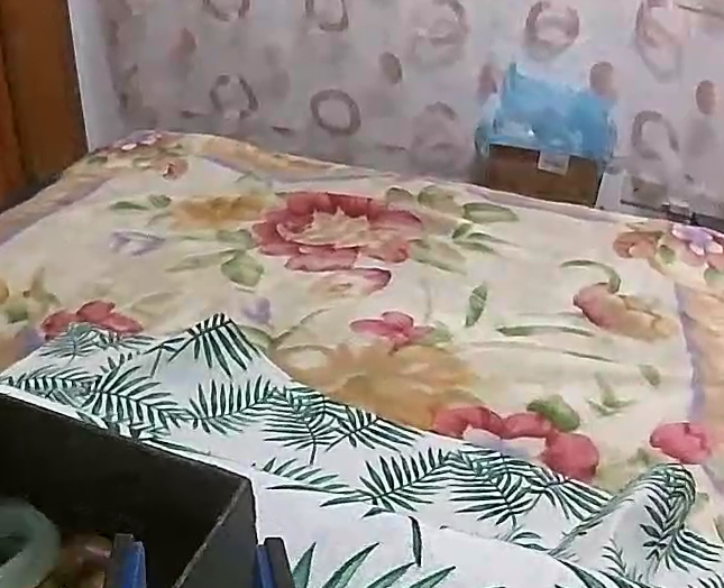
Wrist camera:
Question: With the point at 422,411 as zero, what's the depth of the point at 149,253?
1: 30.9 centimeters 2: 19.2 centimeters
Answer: 1

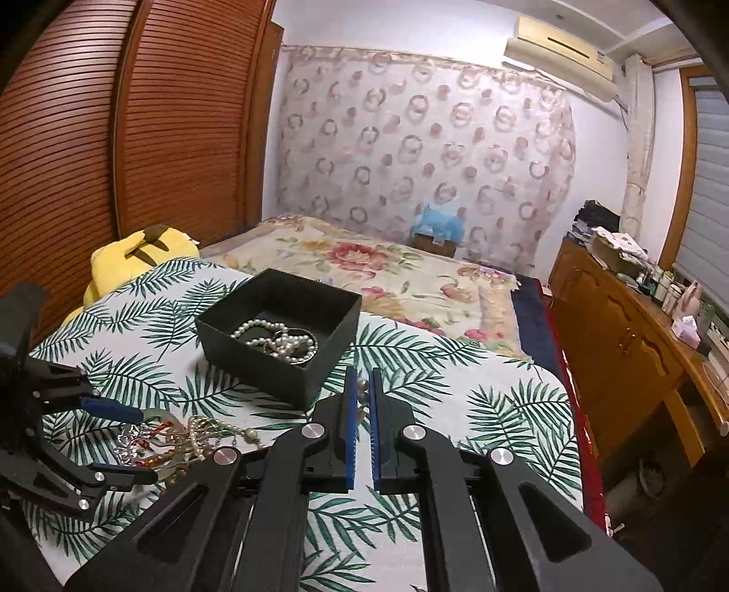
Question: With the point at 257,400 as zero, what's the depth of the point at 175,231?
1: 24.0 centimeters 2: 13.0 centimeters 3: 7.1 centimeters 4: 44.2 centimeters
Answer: 4

